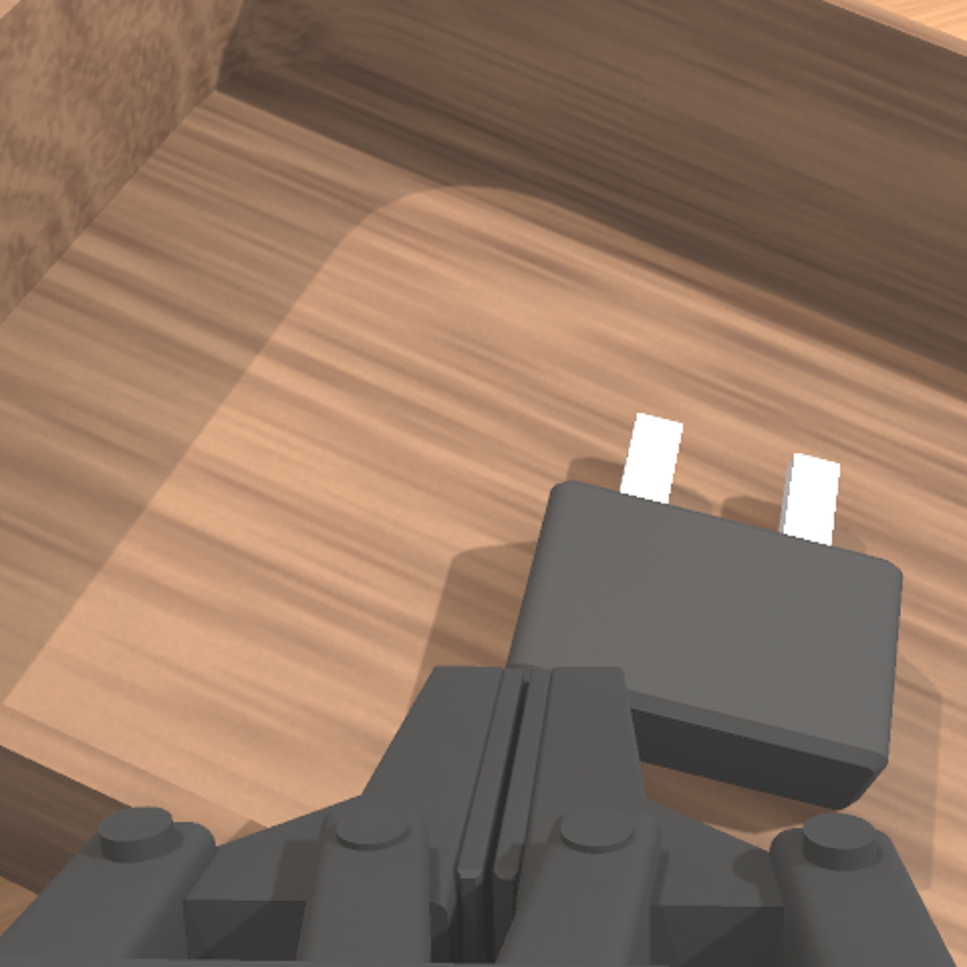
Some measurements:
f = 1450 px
1. How long is a straight line from the fingertips to the tray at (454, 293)?
104 millimeters
2. In the left-right direction, how far is the plug from the fingers?
right by 19 millimeters
3. sideways and vertical correction to aim the gripper at point (61, 186)?
left by 71 millimeters and up by 41 millimeters
4. how much further forward from the fingertips to point (480, 331)
95 millimeters
